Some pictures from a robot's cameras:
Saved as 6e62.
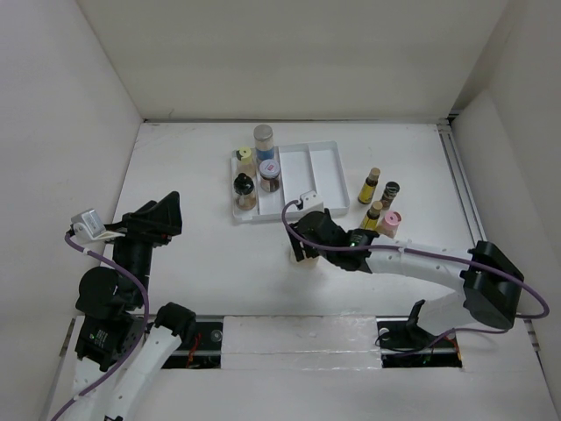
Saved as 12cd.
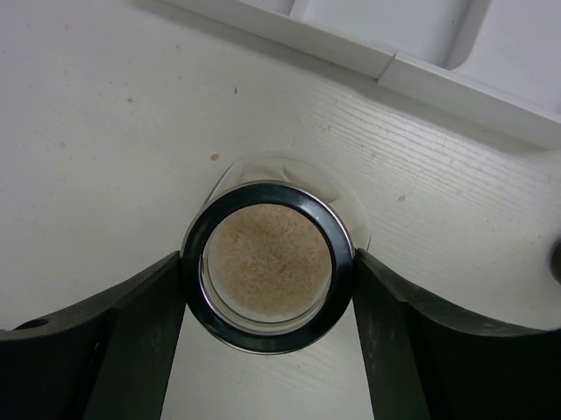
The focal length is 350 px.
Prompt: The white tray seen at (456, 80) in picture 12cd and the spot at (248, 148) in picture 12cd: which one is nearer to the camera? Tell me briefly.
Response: The closer one is the white tray seen at (456, 80) in picture 12cd.

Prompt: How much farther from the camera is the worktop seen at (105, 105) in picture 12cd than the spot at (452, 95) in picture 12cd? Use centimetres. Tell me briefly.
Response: My estimate is 3.3 centimeters.

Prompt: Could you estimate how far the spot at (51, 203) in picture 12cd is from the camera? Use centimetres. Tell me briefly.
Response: That's 23.9 centimeters.

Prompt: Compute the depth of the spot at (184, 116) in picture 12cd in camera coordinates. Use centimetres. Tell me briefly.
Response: About 23.3 centimeters.

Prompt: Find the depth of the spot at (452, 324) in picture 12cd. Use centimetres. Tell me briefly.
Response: Roughly 6.8 centimeters from the viewpoint.

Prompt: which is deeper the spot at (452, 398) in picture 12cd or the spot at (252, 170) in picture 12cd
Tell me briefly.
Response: The spot at (252, 170) in picture 12cd is further.

